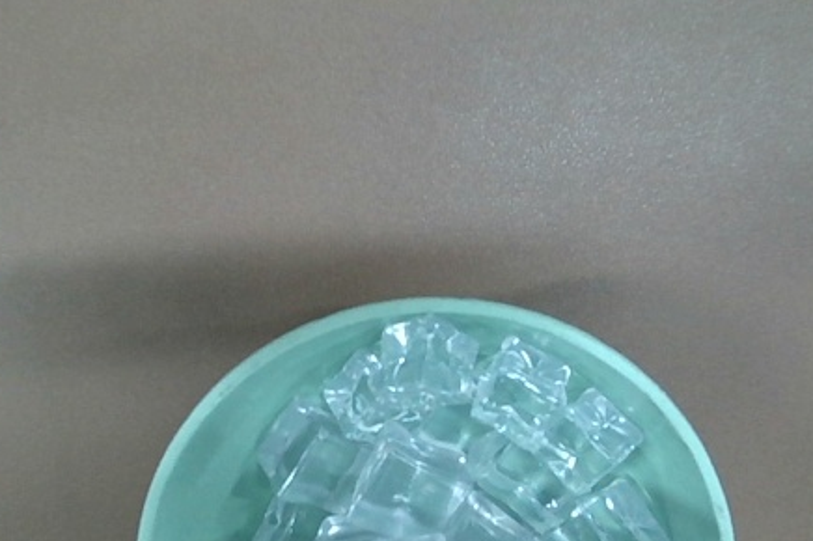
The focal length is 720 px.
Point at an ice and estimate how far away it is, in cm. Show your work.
Pixel: (521, 385)
Edges: (485, 369), (553, 411)
Apparent size = √((553 − 485)² + (411 − 369)²) = 80 px
Physical size ≈ 2.0 cm
Distance = focal length × physical size / apparent size = 720 × 2.0 / 80 = 18.0 cm
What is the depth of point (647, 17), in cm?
18.5
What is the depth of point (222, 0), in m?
0.183
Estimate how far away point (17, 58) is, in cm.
18.6
